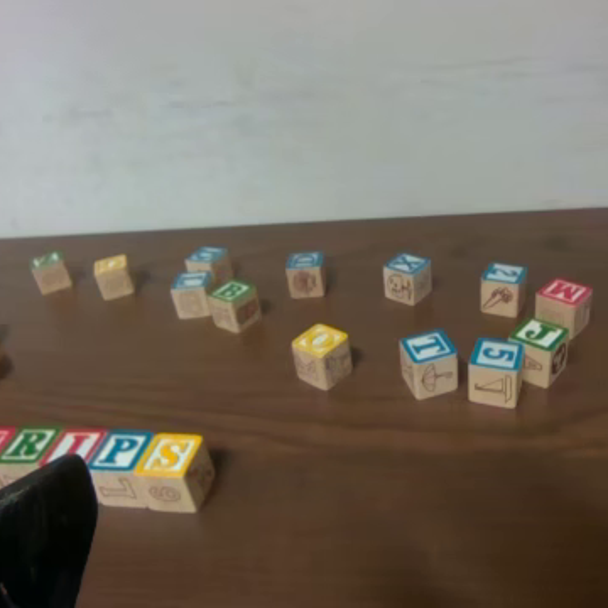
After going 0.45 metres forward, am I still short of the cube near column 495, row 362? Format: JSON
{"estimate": false}
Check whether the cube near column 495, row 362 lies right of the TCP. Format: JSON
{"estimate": true}
